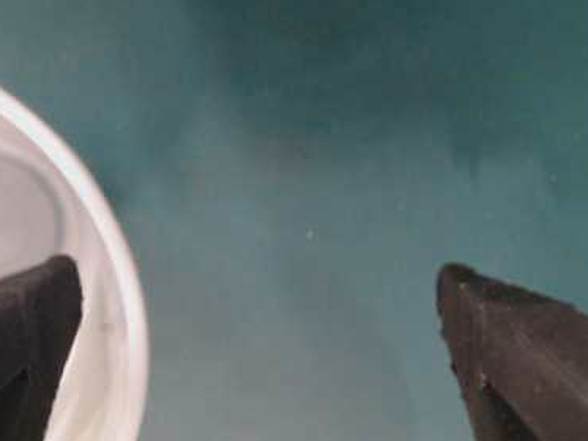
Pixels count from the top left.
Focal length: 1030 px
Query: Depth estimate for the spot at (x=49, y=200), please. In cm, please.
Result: 19.6 cm.
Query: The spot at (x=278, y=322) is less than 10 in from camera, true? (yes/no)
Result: Yes.
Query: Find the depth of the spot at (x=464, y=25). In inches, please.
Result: 7.5 in.
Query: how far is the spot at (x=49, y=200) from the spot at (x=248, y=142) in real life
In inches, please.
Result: 1.6 in.
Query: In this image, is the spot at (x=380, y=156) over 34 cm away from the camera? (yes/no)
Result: No.
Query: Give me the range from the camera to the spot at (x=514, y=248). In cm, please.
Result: 19.9 cm.
